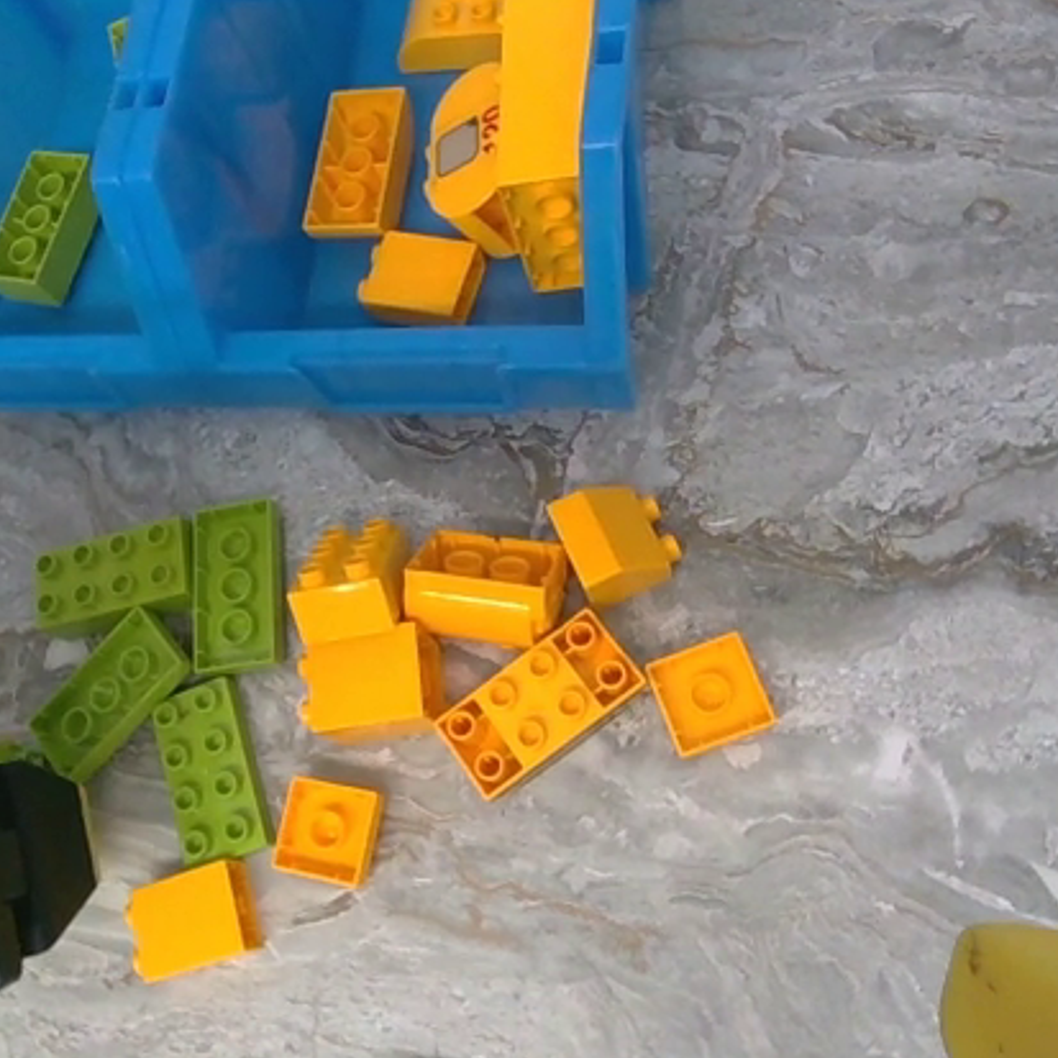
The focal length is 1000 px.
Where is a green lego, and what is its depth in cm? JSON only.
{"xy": [39, 221], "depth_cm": 43.3}
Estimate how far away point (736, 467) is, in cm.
34.6
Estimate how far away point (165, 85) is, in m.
0.31
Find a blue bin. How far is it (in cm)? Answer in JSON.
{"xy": [365, 372], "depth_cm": 33.6}
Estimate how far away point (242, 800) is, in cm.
35.0
